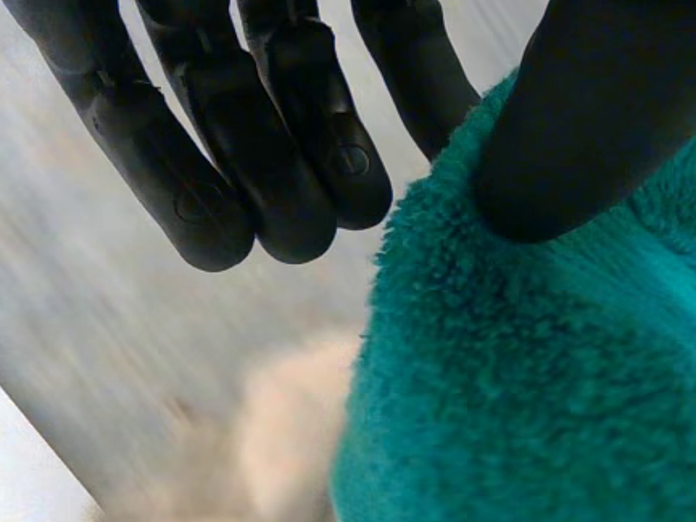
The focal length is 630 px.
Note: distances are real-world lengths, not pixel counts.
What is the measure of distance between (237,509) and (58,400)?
288 mm

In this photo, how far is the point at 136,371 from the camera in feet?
1.953

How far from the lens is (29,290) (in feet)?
1.917

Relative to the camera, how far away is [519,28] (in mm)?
597

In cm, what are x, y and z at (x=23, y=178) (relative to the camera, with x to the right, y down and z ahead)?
(-29.0, -7.4, 57.1)

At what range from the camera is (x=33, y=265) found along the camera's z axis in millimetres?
581

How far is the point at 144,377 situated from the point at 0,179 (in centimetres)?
21.9

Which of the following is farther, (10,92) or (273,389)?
(10,92)

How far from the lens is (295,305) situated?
0.598 meters

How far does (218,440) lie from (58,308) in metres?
0.232

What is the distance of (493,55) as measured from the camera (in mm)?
598

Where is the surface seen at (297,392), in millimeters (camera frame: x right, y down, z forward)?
(-34, 89, 429)

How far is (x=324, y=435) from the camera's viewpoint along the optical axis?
421 mm

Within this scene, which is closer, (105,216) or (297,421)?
(297,421)

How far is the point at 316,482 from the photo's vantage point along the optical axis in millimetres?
413

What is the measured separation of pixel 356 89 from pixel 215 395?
315 millimetres

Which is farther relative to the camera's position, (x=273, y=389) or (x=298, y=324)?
(x=298, y=324)

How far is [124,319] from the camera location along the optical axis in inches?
23.17

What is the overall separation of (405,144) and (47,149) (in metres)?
0.320

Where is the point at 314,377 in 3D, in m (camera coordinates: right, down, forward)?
(-0.024, 0.087, 0.470)

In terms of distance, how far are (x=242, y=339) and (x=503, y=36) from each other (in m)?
0.378
